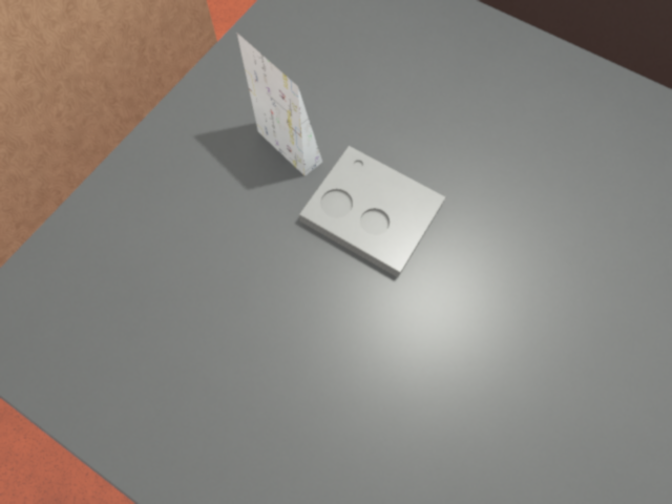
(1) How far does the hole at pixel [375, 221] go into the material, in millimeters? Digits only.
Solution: 5
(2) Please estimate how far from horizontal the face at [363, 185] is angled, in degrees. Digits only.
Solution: 0
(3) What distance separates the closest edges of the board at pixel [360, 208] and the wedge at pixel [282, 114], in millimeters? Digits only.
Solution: 17
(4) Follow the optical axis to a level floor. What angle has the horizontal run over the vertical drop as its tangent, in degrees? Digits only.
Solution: 22
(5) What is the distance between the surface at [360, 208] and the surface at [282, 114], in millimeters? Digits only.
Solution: 107
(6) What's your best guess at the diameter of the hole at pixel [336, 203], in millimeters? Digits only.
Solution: 30
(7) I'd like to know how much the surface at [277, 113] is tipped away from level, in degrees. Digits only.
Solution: 90
